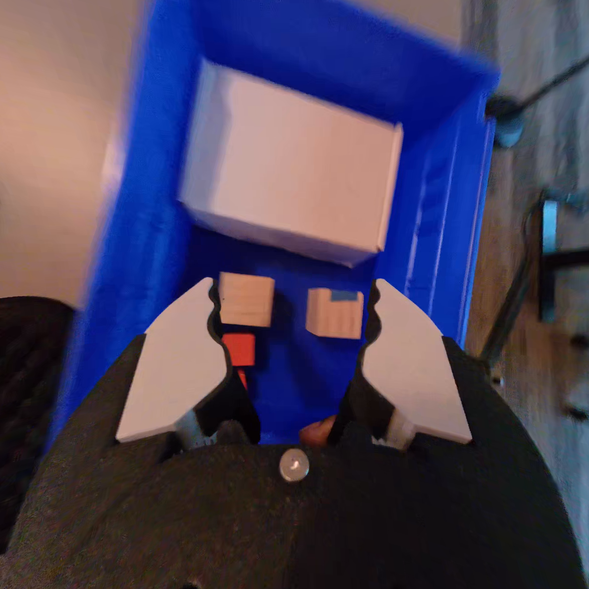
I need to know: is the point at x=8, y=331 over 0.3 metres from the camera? no
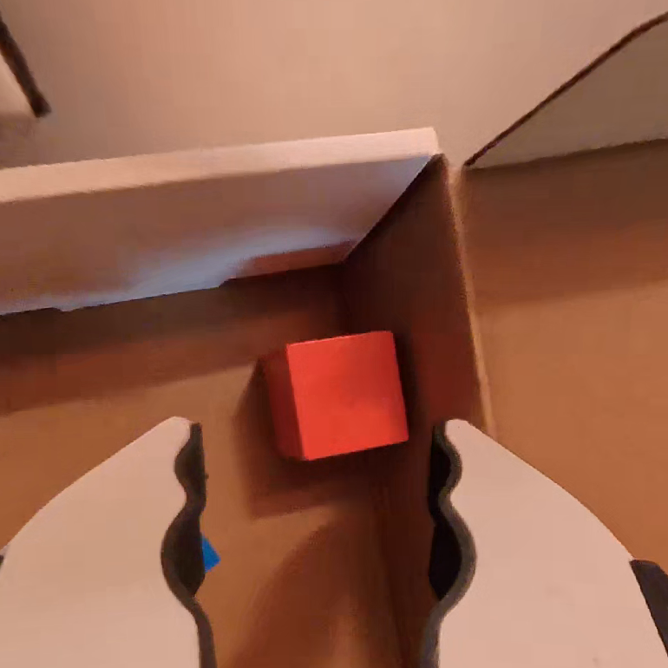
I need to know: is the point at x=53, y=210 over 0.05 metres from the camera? yes
